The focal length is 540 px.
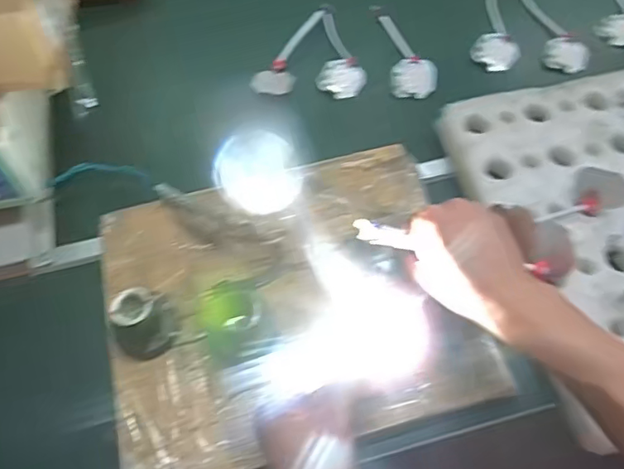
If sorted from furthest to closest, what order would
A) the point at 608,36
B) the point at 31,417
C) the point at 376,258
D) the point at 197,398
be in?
the point at 608,36, the point at 31,417, the point at 376,258, the point at 197,398

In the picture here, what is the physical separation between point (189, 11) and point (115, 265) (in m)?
0.849

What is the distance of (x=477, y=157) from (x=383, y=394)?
259 millimetres

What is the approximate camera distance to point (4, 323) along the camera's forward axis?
58.4 centimetres

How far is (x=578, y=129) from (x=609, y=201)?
3.57 inches

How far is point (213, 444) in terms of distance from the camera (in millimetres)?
445

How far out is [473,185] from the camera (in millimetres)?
564

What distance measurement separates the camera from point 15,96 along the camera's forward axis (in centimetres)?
49.7

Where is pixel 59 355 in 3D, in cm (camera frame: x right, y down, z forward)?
(-29.4, 14.1, 62.9)

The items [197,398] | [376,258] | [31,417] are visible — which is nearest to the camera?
[197,398]

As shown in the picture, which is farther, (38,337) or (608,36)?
(608,36)

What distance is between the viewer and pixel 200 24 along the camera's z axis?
120.6cm

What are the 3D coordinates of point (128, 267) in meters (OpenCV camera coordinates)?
(-0.177, 0.032, 0.522)

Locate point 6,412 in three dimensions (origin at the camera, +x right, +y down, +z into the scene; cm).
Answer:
(-32.2, 18.7, 57.0)

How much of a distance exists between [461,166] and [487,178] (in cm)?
3.3

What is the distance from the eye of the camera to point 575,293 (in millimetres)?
489

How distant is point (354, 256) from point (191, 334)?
16.9 cm

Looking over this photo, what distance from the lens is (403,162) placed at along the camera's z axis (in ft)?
1.880

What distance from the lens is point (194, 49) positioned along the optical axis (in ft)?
3.994

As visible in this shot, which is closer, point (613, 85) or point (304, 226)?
point (304, 226)

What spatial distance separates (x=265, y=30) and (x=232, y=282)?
887 mm

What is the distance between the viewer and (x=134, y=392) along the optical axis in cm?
45.6

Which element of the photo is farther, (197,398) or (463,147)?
(463,147)
